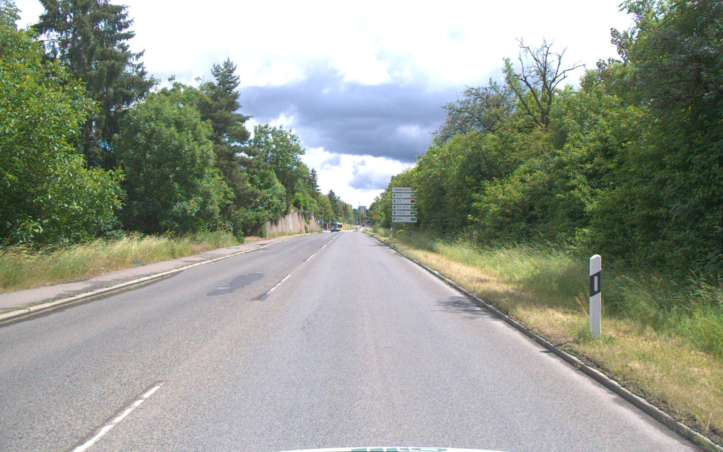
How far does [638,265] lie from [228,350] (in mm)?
10484

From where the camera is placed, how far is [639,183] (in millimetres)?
13923

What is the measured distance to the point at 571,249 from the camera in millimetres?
19429

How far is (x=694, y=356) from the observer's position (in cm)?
726

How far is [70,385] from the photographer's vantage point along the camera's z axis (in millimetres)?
5988

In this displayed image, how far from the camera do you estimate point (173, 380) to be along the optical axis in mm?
5909

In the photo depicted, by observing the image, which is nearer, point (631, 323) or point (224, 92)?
point (631, 323)

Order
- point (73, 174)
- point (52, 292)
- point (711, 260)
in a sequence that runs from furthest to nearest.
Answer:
1. point (73, 174)
2. point (52, 292)
3. point (711, 260)

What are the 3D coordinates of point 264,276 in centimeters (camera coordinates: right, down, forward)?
(-301, 150, 1785)

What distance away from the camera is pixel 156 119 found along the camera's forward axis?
103 ft

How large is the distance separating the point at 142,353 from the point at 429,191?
118ft

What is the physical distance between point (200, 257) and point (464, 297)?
1930cm

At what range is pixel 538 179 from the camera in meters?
26.1

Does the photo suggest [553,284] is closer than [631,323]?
No

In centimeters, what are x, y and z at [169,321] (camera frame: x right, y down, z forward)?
(-320, 153, 984)

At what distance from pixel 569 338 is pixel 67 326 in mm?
7651

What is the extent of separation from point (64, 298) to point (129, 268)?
29.8ft

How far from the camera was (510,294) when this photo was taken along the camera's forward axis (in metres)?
11.9

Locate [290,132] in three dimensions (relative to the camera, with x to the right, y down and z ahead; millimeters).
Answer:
(-9264, -10386, 73522)

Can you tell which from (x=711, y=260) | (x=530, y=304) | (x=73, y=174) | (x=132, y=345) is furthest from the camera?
(x=73, y=174)

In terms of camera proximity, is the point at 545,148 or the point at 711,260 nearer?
the point at 711,260

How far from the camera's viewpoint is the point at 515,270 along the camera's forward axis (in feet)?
58.6

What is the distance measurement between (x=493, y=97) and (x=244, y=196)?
19978mm
